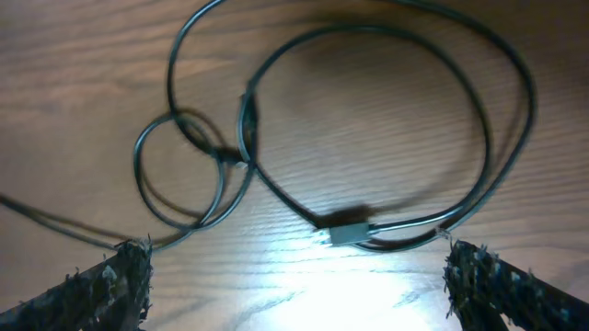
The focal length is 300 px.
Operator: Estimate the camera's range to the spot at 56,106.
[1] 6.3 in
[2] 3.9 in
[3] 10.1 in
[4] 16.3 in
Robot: 3
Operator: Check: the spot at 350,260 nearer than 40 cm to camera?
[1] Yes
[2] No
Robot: 1
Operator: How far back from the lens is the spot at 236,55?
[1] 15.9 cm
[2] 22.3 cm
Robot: 2
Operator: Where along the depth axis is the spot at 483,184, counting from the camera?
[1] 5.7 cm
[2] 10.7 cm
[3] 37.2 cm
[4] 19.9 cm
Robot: 4
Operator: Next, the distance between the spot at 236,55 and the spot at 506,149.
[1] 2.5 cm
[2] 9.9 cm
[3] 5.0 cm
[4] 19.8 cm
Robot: 4
